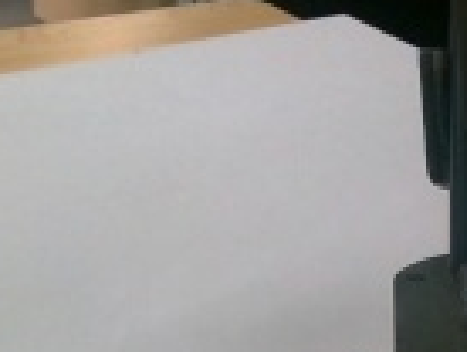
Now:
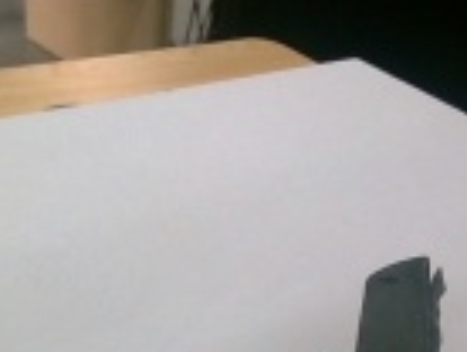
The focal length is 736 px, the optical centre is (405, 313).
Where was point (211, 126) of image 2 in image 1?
[179, 87]
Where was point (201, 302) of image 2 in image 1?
[149, 272]
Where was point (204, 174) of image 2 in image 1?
[167, 137]
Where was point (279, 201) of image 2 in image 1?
[246, 163]
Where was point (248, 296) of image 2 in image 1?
[203, 264]
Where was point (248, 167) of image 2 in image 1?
[216, 129]
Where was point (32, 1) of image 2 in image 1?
out of view
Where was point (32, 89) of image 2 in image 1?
out of view
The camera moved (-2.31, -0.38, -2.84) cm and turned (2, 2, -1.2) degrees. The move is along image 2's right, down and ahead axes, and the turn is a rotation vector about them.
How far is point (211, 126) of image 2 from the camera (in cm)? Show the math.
In image 1: (179, 87)
Lens distortion: small
Without the rotation = (179, 87) rotated by (-2, -2, 1.2) degrees = (158, 108)
Parallax in x = 158 − 211 = -53 px
Pixels from centre = 158 − 405 = -247 px
Depth = (focal length × move right − pixels from centre × move ahead) ÷ parallax = (736 × (-2.31) − (-247) × (-2.84)) ÷ (-53) = (-1700.16 − 701.48) ÷ (-53) = -2401.64 ÷ (-53) = 45.3 cm
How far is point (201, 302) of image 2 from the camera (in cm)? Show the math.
In image 1: (149, 272)
Lens distortion: small
Without the rotation = (149, 272) rotated by (-2, -2, 1.2) degrees = (121, 292)
Parallax in x = 121 − 201 = -80 px
Pixels from centre = 121 − 405 = -284 px
Depth = (focal length × move right − pixels from centre × move ahead) ÷ parallax = (736 × (-2.31) − (-284) × (-2.84)) ÷ (-80) = (-1700.16 − 806.56) ÷ (-80) = -2506.72 ÷ (-80) = 31.3 cm
